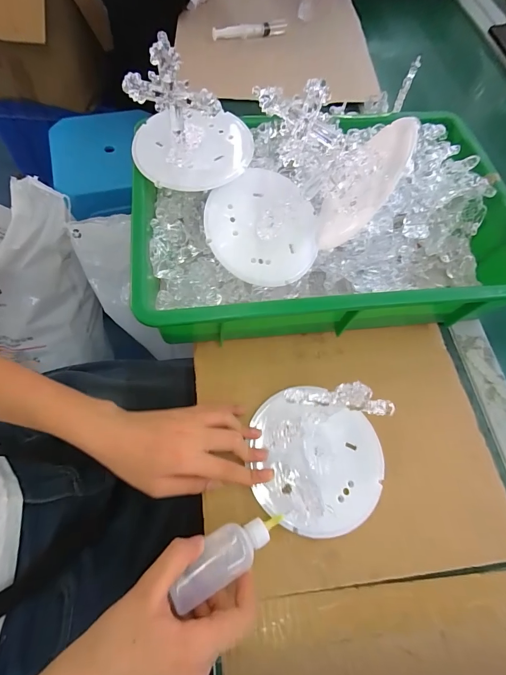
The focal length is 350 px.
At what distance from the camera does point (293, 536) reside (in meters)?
0.330

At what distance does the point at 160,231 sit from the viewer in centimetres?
35.7

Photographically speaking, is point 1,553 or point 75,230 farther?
point 75,230

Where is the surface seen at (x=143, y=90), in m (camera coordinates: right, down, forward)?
(-0.095, -0.216, 0.281)

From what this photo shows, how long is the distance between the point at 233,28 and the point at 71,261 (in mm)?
583

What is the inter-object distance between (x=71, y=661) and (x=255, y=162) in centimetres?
44.3

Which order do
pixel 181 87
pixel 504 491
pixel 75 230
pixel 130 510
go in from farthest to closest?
pixel 75 230, pixel 130 510, pixel 504 491, pixel 181 87

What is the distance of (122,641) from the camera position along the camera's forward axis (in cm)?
23.2

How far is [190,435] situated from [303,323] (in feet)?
0.530

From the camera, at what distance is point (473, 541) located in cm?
34.0

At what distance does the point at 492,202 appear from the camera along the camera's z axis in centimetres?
40.6

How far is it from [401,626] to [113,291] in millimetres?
695

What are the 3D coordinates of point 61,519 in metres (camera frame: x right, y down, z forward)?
(-0.210, 0.196, 0.384)

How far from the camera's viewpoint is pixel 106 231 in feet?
2.240

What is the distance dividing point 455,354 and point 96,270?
26.41 inches

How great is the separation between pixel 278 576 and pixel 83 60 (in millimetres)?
1265

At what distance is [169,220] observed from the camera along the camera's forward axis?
1.221 ft

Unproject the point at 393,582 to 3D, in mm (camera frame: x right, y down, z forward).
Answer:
(119, 207, 325)

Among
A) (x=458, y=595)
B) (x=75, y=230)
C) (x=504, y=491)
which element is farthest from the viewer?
(x=75, y=230)

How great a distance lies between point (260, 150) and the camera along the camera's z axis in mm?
373

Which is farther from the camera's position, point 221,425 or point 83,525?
point 83,525

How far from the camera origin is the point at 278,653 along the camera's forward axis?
0.296m

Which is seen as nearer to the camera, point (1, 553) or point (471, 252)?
point (1, 553)
